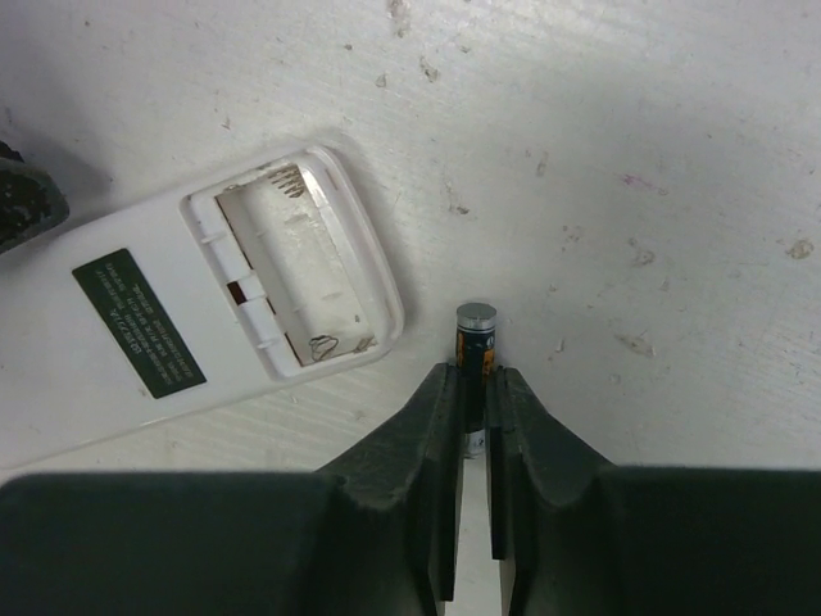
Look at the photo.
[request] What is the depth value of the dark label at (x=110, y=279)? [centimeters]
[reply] 14 cm
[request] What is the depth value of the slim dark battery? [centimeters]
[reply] 14 cm
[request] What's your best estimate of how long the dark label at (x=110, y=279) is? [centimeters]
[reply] 4 cm
